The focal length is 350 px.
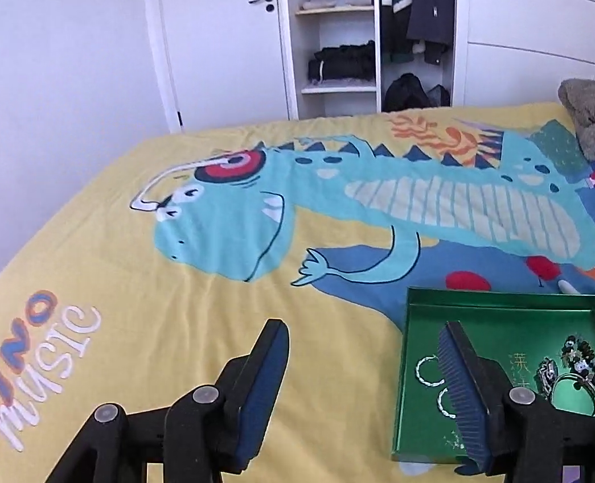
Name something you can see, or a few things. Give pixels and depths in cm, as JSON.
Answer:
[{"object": "green tray", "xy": [509, 306], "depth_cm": 40.0}]

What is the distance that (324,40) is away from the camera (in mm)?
1720

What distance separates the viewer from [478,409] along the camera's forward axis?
69 mm

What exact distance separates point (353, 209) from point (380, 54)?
104.6cm

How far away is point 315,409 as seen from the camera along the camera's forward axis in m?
0.354

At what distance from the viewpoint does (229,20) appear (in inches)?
71.82

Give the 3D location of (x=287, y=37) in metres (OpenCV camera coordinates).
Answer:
(-0.075, -0.859, 1.310)

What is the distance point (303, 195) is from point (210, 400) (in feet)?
2.085

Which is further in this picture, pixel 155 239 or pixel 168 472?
pixel 155 239

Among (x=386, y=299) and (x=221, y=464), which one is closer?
(x=221, y=464)

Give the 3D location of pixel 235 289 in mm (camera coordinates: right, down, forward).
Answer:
(-94, 70, 515)

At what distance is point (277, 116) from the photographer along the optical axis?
2.163 m

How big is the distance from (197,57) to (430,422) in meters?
2.355

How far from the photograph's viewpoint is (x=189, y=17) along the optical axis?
1.856 m

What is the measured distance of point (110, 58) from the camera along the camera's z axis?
1.716 metres

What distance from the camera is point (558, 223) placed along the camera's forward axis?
1.660 ft

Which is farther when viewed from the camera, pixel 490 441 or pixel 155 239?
pixel 155 239

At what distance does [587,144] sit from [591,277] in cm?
41.0
